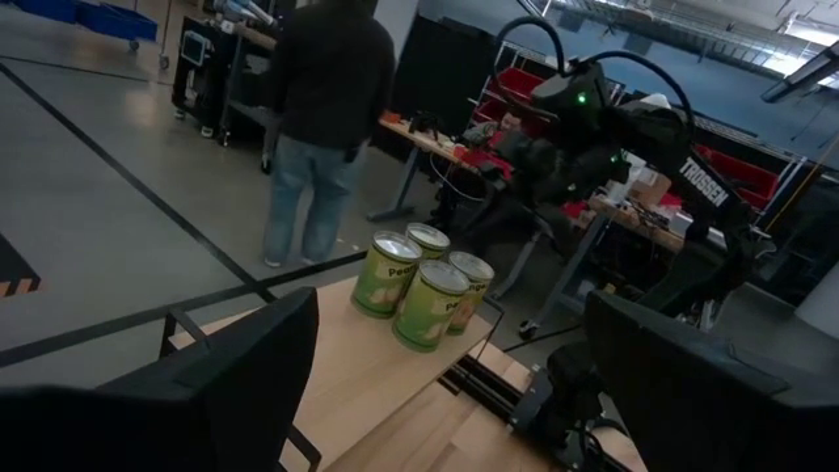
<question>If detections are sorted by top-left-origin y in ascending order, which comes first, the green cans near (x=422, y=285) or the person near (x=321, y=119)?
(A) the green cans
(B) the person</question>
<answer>B</answer>
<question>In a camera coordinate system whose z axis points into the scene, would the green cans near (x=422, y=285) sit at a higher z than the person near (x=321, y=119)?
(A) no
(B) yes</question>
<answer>A</answer>
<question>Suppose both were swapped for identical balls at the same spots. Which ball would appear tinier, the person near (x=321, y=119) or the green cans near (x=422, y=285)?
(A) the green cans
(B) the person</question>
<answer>B</answer>
